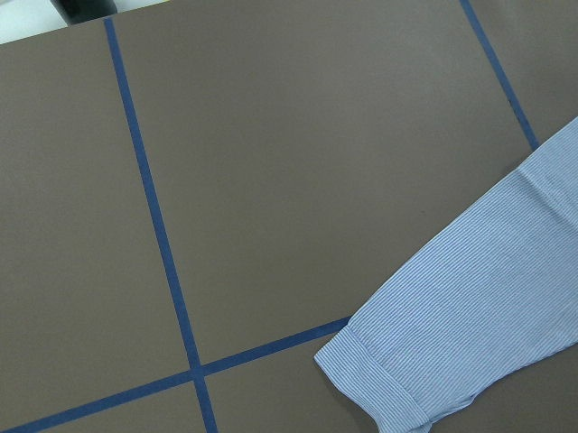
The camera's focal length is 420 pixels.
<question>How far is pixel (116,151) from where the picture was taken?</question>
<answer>About 43.4 cm</answer>
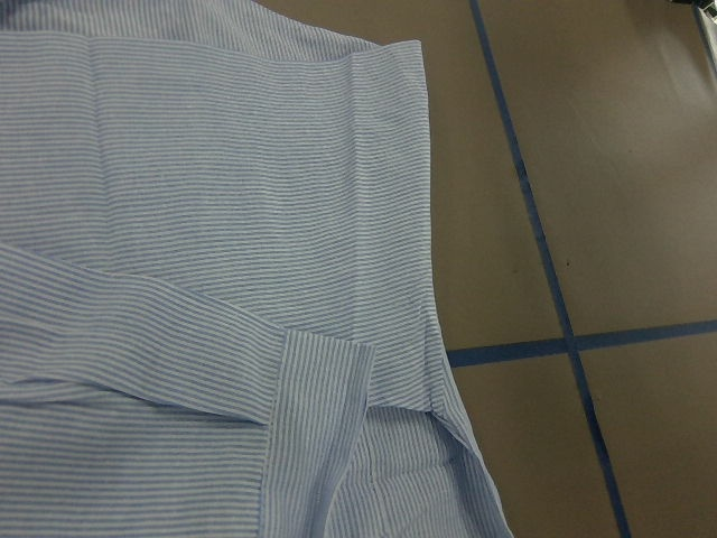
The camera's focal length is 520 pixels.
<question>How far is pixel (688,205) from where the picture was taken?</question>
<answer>About 48.8 cm</answer>
